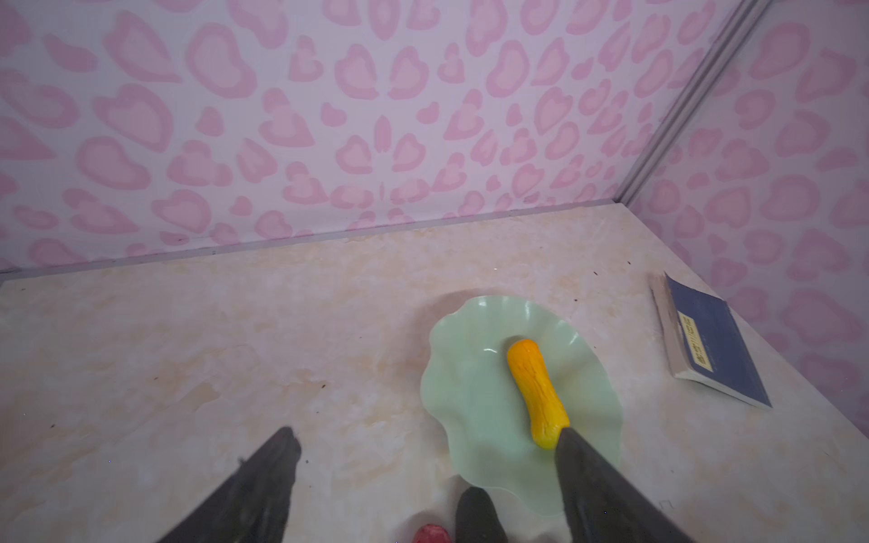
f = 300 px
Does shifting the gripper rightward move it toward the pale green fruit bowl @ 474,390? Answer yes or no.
yes
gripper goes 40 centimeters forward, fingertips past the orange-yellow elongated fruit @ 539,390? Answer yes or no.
yes
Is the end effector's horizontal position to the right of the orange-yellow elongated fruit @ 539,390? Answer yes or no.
no
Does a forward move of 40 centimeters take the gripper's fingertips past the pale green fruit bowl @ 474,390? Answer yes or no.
yes
